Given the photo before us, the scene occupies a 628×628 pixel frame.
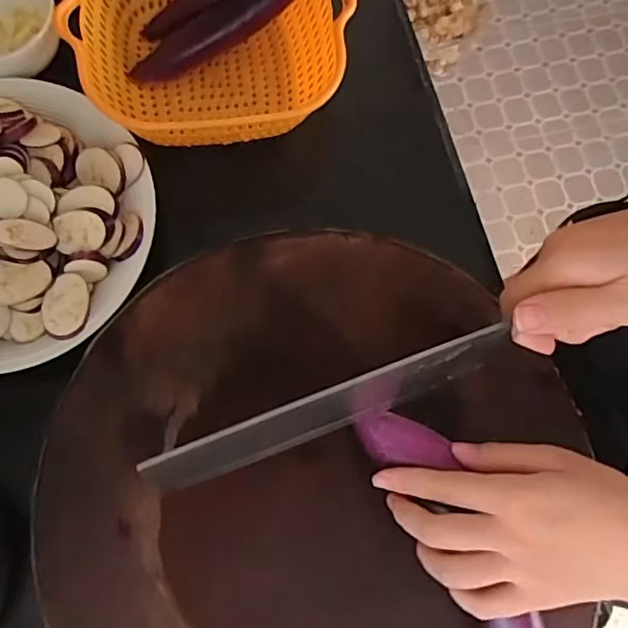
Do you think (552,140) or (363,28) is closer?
(363,28)

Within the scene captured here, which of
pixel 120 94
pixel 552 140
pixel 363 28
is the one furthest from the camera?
pixel 552 140

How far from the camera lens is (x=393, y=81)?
49.8cm

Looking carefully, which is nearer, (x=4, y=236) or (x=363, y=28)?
(x=4, y=236)

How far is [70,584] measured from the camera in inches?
13.72

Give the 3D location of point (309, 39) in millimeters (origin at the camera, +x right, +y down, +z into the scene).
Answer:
(-5, -228, 463)

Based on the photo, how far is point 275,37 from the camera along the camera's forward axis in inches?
19.53

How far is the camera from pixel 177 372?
395mm

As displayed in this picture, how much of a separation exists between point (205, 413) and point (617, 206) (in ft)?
1.541

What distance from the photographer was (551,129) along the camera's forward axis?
1.381 meters

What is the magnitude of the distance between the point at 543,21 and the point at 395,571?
149.8cm

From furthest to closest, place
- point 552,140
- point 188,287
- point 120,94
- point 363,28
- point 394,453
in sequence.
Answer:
point 552,140 → point 363,28 → point 120,94 → point 188,287 → point 394,453

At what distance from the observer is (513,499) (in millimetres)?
318

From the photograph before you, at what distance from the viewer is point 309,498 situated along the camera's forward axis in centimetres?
38.0

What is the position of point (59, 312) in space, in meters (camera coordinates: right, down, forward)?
(-0.178, -0.002, 0.389)

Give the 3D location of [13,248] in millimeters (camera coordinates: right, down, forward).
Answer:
(-200, -44, 365)

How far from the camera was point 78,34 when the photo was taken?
1.307 ft

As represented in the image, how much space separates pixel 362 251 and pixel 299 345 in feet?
0.275

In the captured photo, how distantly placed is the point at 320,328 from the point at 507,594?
0.196m

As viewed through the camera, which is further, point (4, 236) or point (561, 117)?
point (561, 117)

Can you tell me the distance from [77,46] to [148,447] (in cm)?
28.8

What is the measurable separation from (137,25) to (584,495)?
1.591ft

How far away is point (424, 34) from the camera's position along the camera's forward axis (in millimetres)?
1317
